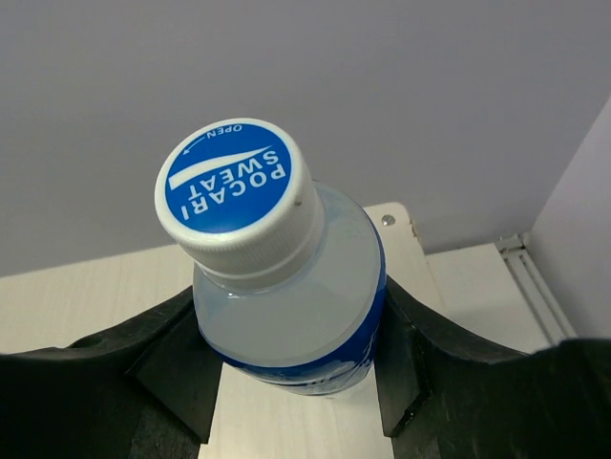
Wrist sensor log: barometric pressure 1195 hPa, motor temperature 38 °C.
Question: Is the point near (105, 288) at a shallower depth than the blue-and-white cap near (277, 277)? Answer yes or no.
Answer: No.

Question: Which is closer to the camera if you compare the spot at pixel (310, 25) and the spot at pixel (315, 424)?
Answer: The spot at pixel (315, 424) is in front.

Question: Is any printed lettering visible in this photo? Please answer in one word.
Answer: Yes

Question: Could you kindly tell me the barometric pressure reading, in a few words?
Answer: 1195 hPa

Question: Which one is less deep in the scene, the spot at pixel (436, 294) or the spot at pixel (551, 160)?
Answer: The spot at pixel (436, 294), it seems.

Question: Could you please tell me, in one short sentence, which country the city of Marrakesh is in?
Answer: Marrakesh is in Morocco.

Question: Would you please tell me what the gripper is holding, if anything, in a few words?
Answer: A Pocari Sweat bottle

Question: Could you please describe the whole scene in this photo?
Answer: A Pocari Sweat bottle with a blue and white cap is held between two dark gripper fingers. Behind it are pale, flat panels or boards, with a plain grey surface above them and a narrow rail-like strip at the right.

